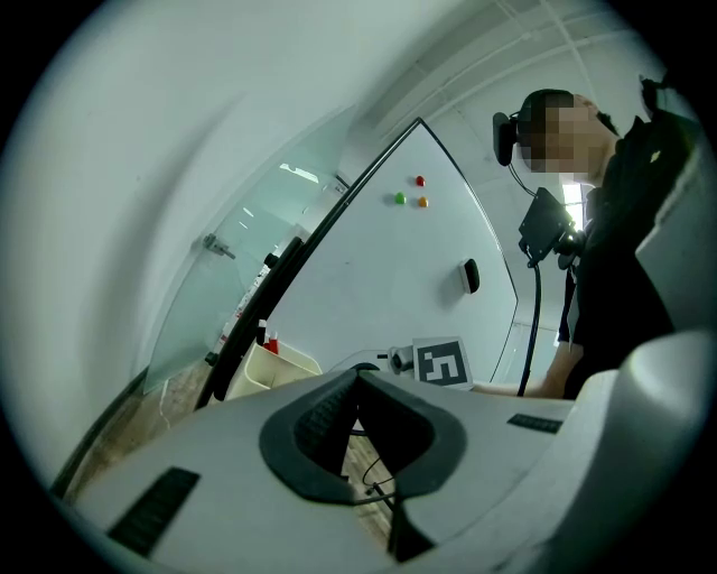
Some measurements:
<question>Looking at this photo, what's the depth of the surface at column 281, row 204 (mm)? Just the number.</question>
<answer>1135</answer>
<question>Depth of the surface at column 415, row 301 from the viewer (mm)? Just the number.</question>
<answer>402</answer>
<question>Compared with the surface at column 456, row 249, is the surface at column 379, row 160 closer to the camera?</question>
<answer>yes</answer>
<question>How far back from the lens is the surface at column 388, row 358 (mm)? Just the number.</question>
<answer>230</answer>
<question>From where this photo was taken, how far away is the surface at column 443, row 344 (mm)? Just the number.</question>
<answer>189</answer>
<question>Please tell me the depth of the surface at column 226, row 207 as seen from the camera. Report lengths in mm. Just the number.</question>
<answer>670</answer>
